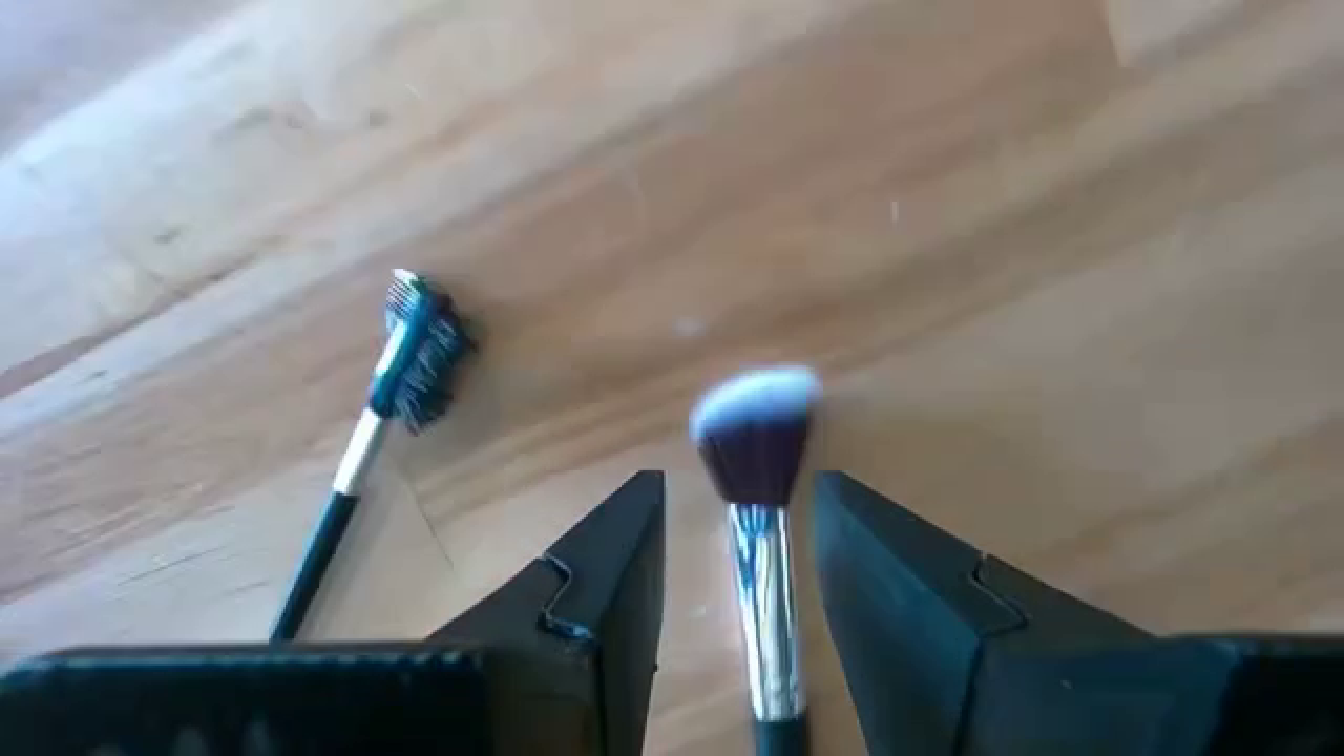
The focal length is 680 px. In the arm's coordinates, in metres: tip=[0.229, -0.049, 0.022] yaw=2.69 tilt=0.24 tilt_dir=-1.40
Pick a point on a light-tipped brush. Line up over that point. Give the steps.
Light-tipped brush: at (752, 412)
Going straight down, the gripper lands at: (758, 445)
Offset right in the image: about -0.001 m
Offset up in the image: about 0.007 m
Image right, in the arm's axes = (cos(yaw), sin(yaw)) = (cos(2.69), sin(2.69)) = (-0.900, 0.436)
Image up, in the arm's axes = (-sin(yaw), cos(yaw)) = (-0.436, -0.900)
Move = offset right * image right + offset up * image up = -0.001 * (-0.900, 0.436) + 0.007 * (-0.436, -0.900) = (-0.002, -0.007) m
New position = tip + move = (0.229, -0.049) + (-0.002, -0.007) = (0.227, -0.056) m
Length of the move = sqrt((-0.002)^2 + (-0.007)^2) = 0.007 m
Lined up before moving (within 0.02 m)? 0.007 < 0.02, so yes
